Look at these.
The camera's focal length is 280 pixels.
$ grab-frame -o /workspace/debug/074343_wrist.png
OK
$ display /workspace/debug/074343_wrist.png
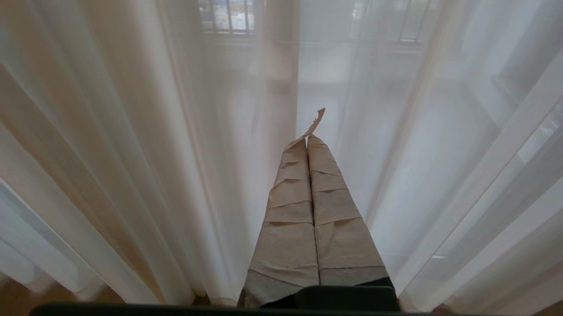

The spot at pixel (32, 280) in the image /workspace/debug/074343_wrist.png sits 103.1 centimetres from the camera.
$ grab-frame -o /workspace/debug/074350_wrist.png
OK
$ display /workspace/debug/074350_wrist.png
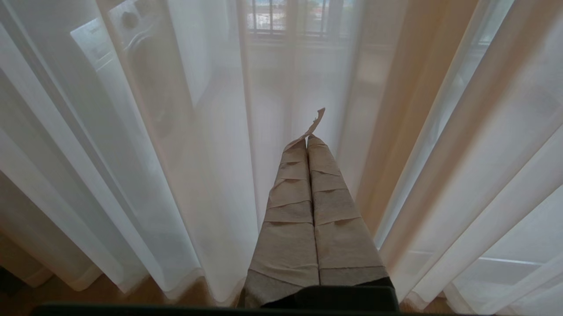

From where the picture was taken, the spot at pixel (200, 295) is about 104.6 centimetres away.
